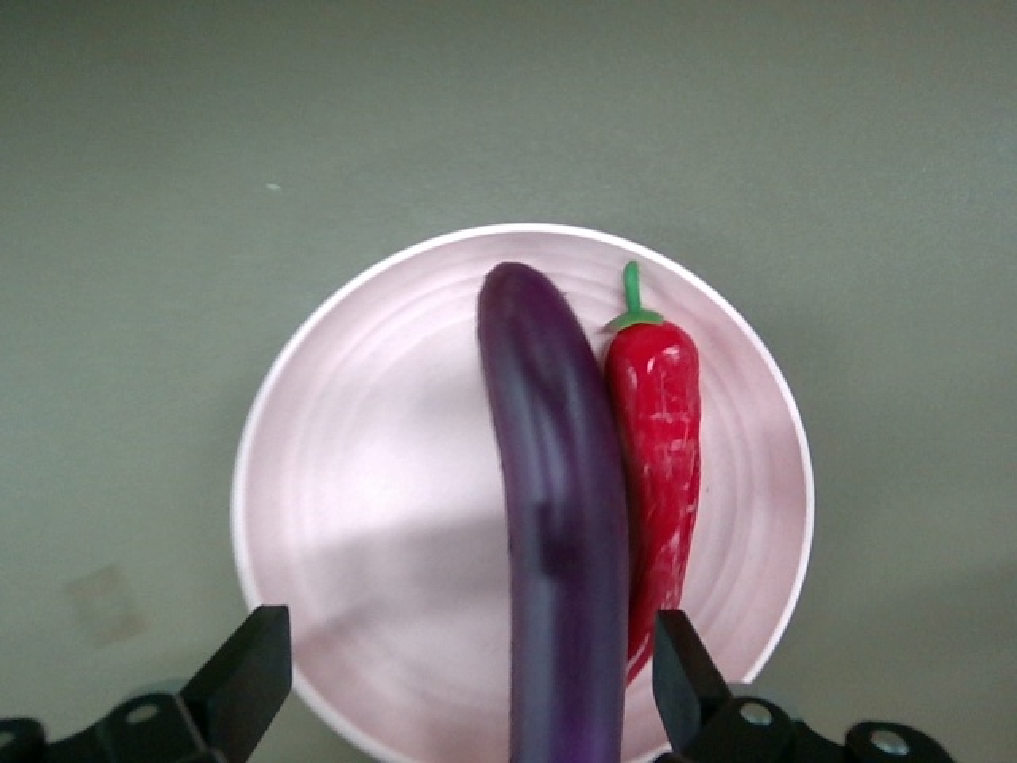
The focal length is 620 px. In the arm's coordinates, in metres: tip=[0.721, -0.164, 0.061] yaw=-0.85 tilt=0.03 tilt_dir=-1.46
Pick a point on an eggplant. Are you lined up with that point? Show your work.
Eggplant: pixel (555, 525)
Where the gripper would land: (482, 536)
Offset right in the picture ≈ 0.023 m
Offset up in the picture ≈ 0.020 m
Picture right, in the arm's axes = (cos(yaw), sin(yaw)) = (cos(-0.85), sin(-0.85)) = (0.660, -0.751)
Picture up, in the arm's axes = (-sin(yaw), cos(yaw)) = (0.751, 0.660)
Move = offset right × picture right + offset up × picture up = 0.023 × (0.660, -0.751) + 0.020 × (0.751, 0.660) = (0.030, -0.004) m
Target = tip + move = (0.721, -0.164) + (0.030, -0.004) = (0.751, -0.168) m
Length of the move = √(0.030² + (-0.004)²) = 0.030 m
Lined up (within 0.02 m)? 0.030 ≥ 0.02, so no
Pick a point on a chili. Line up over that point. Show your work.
Chili: pixel (655, 461)
Where the gripper would land: (482, 536)
Offset right in the picture ≈ 0.057 m
Offset up in the picture ≈ 0.033 m
Picture right, in the arm's axes = (cos(yaw), sin(yaw)) = (cos(-0.85), sin(-0.85)) = (0.660, -0.751)
Picture up, in the arm's axes = (-sin(yaw), cos(yaw)) = (0.751, 0.660)
Move = offset right × picture right + offset up × picture up = 0.057 × (0.660, -0.751) + 0.033 × (0.751, 0.660) = (0.062, -0.021) m
Target = tip + move = (0.721, -0.164) + (0.062, -0.021) = (0.783, -0.185) m
Length of the move = √(0.062² + (-0.021)²) = 0.065 m
Lined up before the move (within 0.02 m)? 0.065 ≥ 0.02, so no
